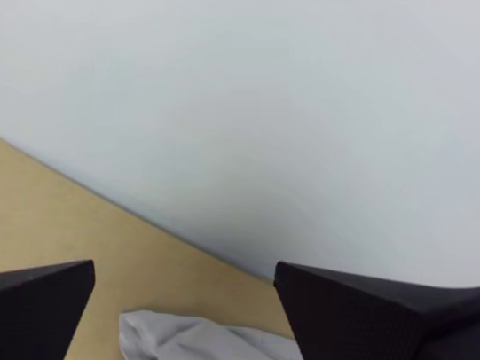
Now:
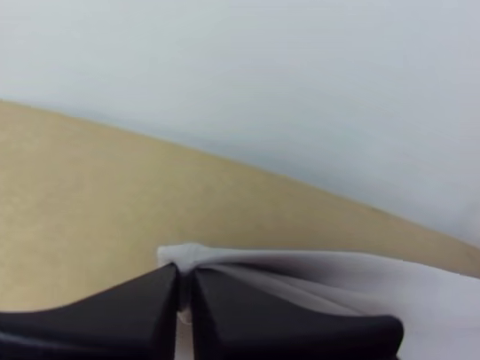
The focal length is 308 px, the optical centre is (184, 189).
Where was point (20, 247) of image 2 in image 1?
out of view
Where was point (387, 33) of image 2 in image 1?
[419, 172]
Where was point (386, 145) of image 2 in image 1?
[378, 269]
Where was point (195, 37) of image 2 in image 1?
[221, 139]
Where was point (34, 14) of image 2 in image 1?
[47, 60]
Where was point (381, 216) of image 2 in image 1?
hidden
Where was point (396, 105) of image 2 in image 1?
[401, 238]
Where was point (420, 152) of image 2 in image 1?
[409, 277]
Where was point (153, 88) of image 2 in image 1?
[161, 177]
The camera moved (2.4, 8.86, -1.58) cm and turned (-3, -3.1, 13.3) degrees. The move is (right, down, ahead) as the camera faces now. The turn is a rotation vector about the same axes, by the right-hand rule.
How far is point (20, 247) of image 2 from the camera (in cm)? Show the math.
Match in image 1: out of view, so can't triangulate
Depth ≈ 20.6 cm
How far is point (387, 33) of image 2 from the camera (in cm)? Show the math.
Match in image 1: (419, 172)
Lens distortion: too large to triangulate
Depth ≈ 26.1 cm
